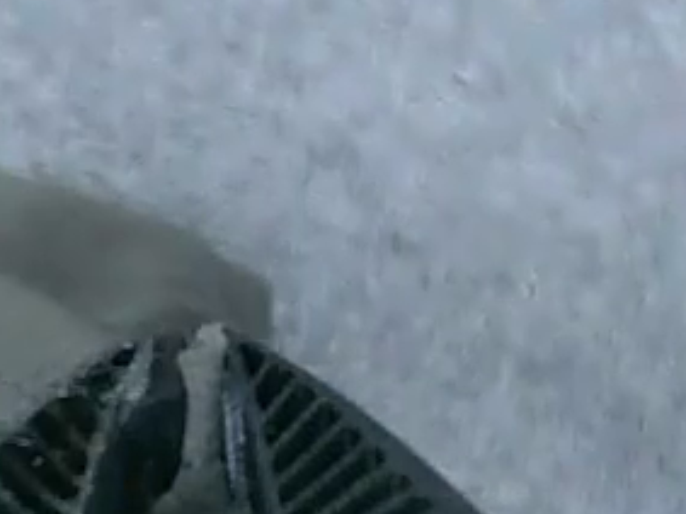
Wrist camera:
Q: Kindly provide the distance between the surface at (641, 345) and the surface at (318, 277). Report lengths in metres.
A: ~0.104 metres
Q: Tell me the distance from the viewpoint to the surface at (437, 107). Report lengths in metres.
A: The surface at (437, 107) sits about 0.333 metres away.
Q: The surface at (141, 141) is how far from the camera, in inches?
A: Around 11.8 inches.
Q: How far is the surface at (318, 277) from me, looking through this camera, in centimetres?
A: Close to 31.2 centimetres.
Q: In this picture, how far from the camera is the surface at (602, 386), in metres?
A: 0.340 metres, roughly.
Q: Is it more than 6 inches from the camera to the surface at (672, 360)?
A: Yes
